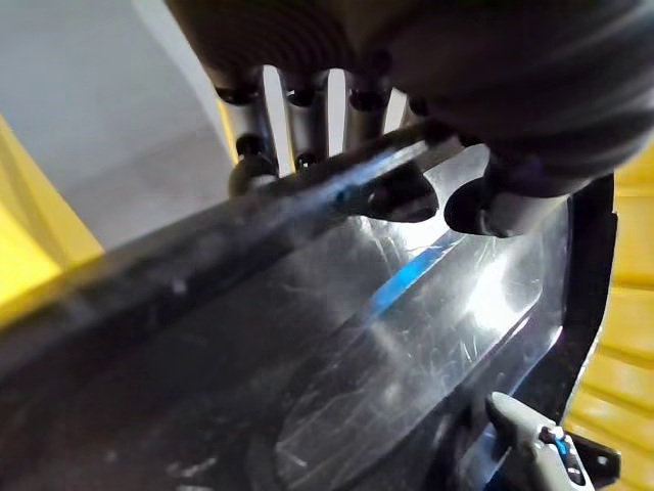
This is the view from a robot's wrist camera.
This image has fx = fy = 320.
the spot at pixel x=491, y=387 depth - 16 centimeters
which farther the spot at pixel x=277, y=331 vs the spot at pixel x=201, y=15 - the spot at pixel x=277, y=331
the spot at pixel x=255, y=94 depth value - 8 centimeters
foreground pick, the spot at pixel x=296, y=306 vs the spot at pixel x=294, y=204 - the spot at pixel x=294, y=204
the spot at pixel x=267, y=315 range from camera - 9 centimeters
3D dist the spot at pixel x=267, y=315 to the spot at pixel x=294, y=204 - 3 centimeters
